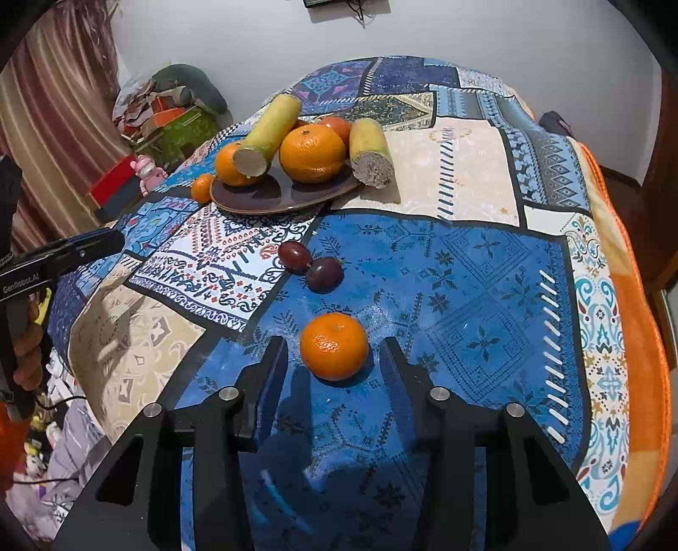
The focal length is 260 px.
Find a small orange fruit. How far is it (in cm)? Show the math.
Position in the image: (333, 343)
Edges: (301, 357), (366, 335)
Size in the image = √((366 - 301)² + (357 - 335)²) = 69 px
Real size ≈ 3.3 cm
Depth = focal length · real size / size in the image = 260 · 3.3 / 69 = 12.4 cm
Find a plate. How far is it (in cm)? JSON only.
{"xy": [276, 192], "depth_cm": 26.1}
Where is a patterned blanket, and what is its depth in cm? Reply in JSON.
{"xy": [495, 262], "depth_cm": 15.7}
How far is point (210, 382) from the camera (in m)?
0.135
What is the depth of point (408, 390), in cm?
7.9
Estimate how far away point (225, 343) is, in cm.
15.4
